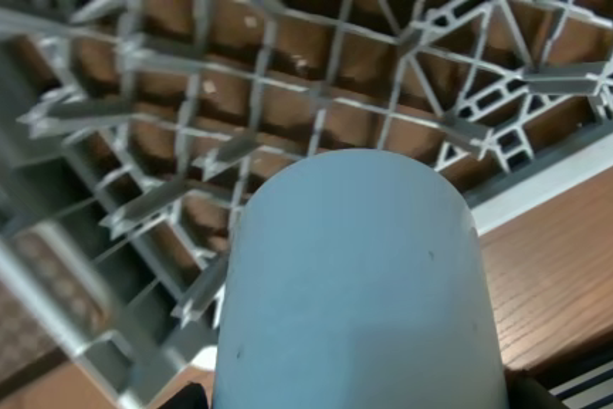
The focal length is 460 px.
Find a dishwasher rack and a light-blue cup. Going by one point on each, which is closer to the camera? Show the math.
Dishwasher rack: at (369, 85), depth ~ 27.0 cm
Light-blue cup: at (362, 271), depth ~ 8.7 cm
Compare the depths: 8.7 < 27.0
Answer: light-blue cup
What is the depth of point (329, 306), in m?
0.083
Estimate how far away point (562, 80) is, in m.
0.248
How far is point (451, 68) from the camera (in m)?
0.260
